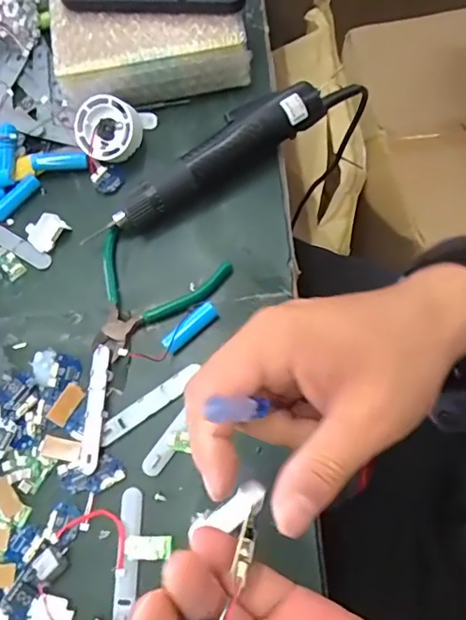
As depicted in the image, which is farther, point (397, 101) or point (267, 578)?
point (397, 101)

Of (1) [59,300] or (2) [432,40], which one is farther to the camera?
(2) [432,40]

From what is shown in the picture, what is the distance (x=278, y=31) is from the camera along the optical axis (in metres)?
1.344

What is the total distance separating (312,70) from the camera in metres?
0.839

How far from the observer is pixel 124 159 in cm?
47.1

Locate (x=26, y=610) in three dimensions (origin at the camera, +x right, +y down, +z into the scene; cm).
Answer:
(-14.0, 20.4, 36.3)

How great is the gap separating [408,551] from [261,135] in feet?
1.182

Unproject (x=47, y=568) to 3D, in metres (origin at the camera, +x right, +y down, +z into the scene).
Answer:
(-0.126, 0.176, 0.362)

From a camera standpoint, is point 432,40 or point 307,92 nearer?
point 307,92

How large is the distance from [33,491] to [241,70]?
39.0 centimetres

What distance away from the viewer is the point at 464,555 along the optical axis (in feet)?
1.389

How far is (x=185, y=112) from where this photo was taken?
49.2 cm

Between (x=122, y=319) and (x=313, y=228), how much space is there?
46.6 cm

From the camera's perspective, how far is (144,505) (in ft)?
1.268

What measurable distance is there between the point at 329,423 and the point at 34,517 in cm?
26.4

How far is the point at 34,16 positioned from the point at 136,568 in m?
0.490

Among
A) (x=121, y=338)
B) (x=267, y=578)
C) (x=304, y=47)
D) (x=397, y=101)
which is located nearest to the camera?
(x=267, y=578)

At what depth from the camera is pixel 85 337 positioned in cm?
42.6

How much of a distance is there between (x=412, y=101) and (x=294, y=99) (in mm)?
603

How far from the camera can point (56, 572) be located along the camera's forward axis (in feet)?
1.220

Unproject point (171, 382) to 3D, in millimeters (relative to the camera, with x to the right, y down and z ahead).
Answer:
(-48, 56, 412)

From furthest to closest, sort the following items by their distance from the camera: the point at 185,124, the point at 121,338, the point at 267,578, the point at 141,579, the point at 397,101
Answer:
1. the point at 397,101
2. the point at 185,124
3. the point at 121,338
4. the point at 141,579
5. the point at 267,578

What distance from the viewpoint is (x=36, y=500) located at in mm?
391
